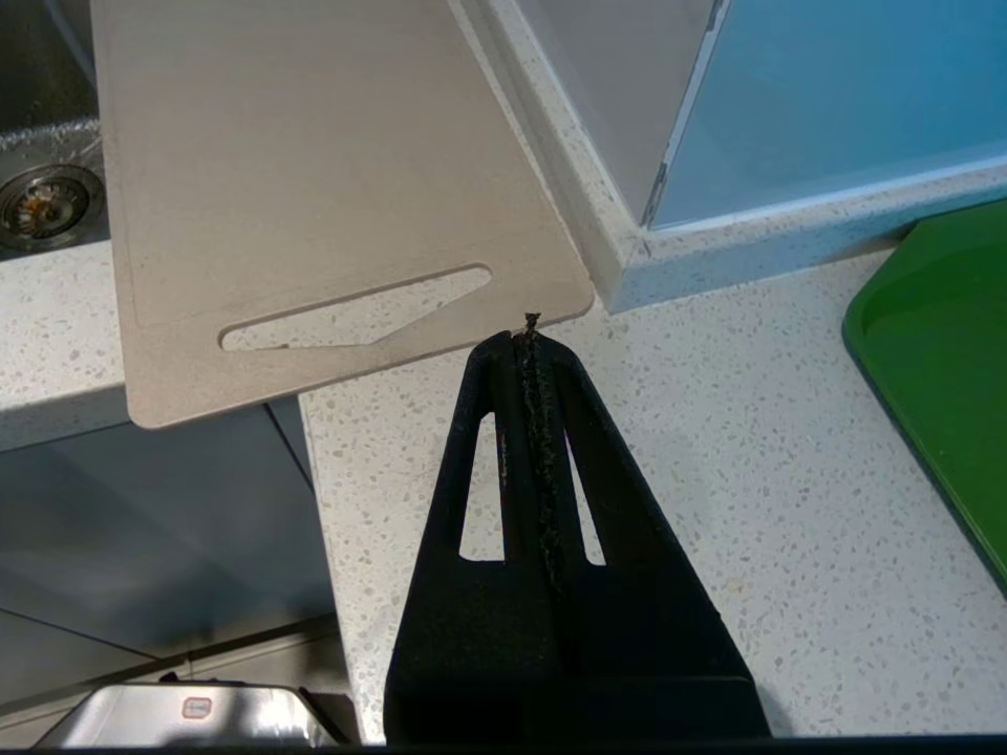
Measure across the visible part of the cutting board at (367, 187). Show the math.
Real span ≈ 25.1 cm
Edges: (111, 216), (532, 170)
Apparent span = √((532 - 111)² + (216 - 170)²) = 424 px
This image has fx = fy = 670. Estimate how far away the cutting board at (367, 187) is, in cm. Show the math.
Depth = focal length × real span / apparent span = 670 × 25.1 / 424 = 39.7 cm
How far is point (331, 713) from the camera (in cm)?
90.4
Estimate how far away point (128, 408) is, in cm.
33.7
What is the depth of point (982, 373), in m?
0.349
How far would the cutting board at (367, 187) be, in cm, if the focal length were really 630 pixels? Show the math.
Depth = focal length × real span / apparent span = 630 × 25.1 / 424 = 37.3 cm
